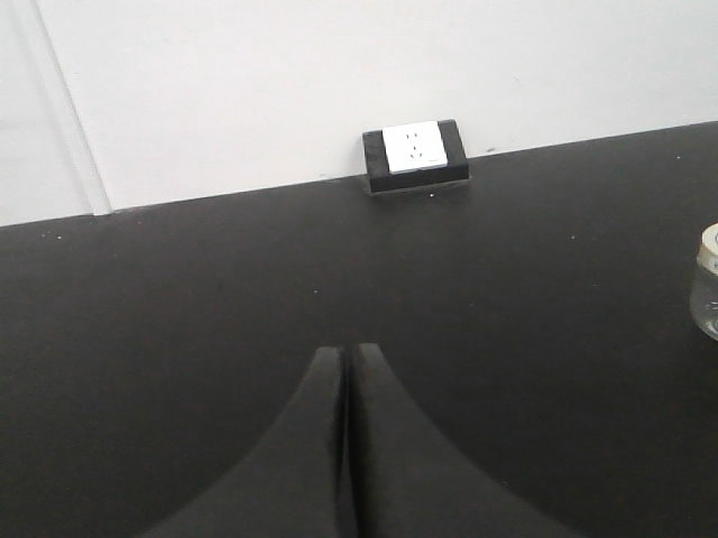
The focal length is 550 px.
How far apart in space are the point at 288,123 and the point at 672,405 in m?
0.639

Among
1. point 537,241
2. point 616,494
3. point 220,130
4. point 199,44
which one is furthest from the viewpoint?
point 220,130

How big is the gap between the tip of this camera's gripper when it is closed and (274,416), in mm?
339

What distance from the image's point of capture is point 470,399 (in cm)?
42.3

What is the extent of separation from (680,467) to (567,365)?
0.108 m

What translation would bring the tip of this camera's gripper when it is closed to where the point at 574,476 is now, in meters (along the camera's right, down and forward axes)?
(0.144, 0.118, 0.230)

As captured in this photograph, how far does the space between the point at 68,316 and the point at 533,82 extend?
716 millimetres

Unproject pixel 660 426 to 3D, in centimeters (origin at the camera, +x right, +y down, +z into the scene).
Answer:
(21.3, 12.4, 37.7)

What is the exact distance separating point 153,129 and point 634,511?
2.544ft

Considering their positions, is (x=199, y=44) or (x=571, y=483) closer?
(x=571, y=483)

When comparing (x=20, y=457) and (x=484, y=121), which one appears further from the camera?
(x=484, y=121)

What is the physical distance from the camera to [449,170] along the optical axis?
2.644 ft

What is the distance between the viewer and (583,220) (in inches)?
25.69

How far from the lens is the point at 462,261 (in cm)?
60.6

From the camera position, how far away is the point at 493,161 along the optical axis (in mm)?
862

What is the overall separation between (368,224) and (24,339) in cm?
41.4

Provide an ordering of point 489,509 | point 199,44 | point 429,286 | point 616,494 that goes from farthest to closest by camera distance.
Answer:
point 199,44, point 429,286, point 616,494, point 489,509

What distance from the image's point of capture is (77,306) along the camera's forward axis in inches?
25.07

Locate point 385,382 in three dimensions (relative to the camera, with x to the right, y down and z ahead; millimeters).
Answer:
(7, 25, 100)

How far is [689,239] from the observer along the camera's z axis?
0.582 m

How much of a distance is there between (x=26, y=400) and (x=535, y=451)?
42.9cm

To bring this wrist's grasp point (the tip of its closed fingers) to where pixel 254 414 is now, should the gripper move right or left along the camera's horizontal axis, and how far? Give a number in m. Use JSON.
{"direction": "left", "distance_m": 0.073}

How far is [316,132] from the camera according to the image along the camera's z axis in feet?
2.841

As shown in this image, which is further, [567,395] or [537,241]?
[537,241]

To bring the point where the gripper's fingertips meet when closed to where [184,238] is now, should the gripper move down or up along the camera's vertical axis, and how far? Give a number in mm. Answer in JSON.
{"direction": "up", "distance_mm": 37}

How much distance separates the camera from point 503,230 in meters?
0.657

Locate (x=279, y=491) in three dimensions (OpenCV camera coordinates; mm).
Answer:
(-8, 30, 66)
